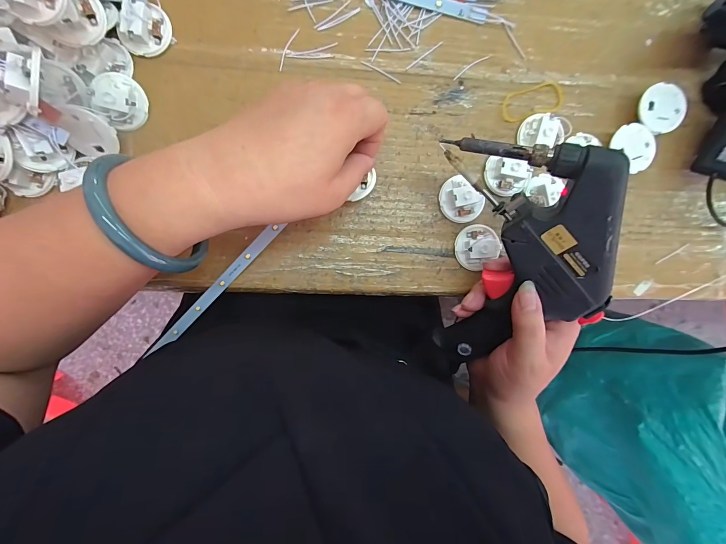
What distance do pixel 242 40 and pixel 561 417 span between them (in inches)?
30.57

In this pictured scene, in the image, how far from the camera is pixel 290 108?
17.7 cm

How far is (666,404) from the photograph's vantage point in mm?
506

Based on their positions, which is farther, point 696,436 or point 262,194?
point 696,436

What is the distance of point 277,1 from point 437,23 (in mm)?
127

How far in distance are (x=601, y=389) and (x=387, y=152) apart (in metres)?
0.60

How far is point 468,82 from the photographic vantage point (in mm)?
272

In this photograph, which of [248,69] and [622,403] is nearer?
[248,69]

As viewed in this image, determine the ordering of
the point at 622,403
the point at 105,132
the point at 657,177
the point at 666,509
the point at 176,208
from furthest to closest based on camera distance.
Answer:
1. the point at 622,403
2. the point at 666,509
3. the point at 657,177
4. the point at 105,132
5. the point at 176,208

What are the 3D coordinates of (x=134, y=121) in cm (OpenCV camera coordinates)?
(-17.5, -11.5, 25.1)

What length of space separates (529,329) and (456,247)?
8.7cm

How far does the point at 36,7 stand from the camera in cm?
18.6

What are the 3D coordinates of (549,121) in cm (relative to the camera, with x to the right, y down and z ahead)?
(15.0, -12.1, 26.4)

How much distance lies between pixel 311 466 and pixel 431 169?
23.0 centimetres

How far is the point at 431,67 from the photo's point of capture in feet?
0.88

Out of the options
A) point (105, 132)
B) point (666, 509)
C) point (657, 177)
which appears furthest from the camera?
point (666, 509)

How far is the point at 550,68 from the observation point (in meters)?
0.28

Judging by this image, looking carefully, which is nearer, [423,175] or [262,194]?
[262,194]

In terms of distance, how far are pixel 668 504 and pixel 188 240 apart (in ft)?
2.18

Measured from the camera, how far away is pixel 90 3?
0.707 feet

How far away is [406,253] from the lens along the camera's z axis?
279mm

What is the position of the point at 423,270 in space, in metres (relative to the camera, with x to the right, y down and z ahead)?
(0.052, -0.001, 0.281)

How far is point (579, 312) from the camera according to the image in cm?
22.3
